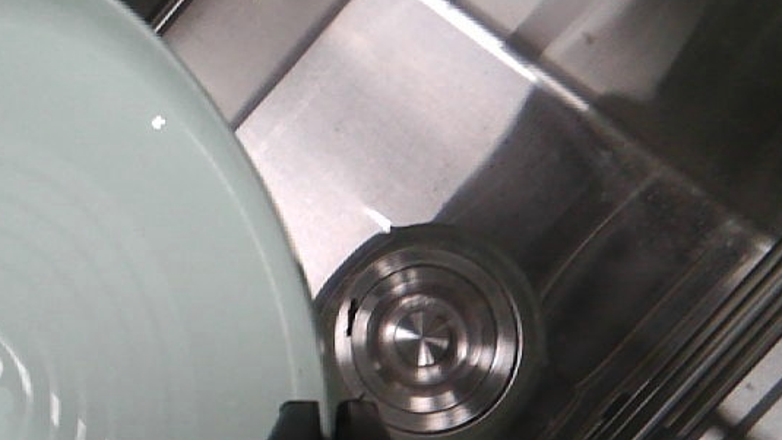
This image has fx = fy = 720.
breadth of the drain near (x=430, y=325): 0.121m
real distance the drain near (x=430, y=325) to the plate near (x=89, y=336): 0.303m
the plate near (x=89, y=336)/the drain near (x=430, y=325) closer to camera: The plate
